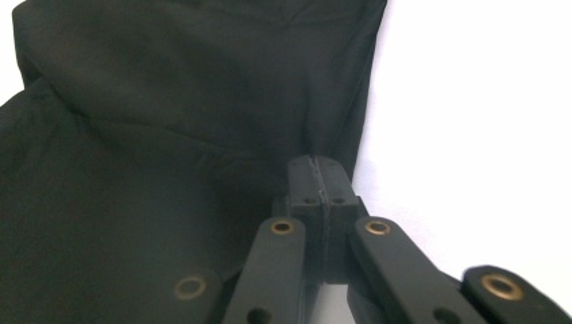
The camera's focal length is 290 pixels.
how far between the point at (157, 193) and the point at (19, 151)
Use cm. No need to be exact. approximately 10 cm
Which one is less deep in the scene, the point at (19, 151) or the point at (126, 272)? the point at (126, 272)
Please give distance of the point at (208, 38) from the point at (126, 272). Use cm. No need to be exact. approximately 15 cm
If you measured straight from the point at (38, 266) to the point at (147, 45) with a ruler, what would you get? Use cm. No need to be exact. approximately 15 cm
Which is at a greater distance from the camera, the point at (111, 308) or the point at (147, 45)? the point at (147, 45)
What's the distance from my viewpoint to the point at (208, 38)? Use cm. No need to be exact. approximately 19 cm
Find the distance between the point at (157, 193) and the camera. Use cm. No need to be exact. approximately 18 cm
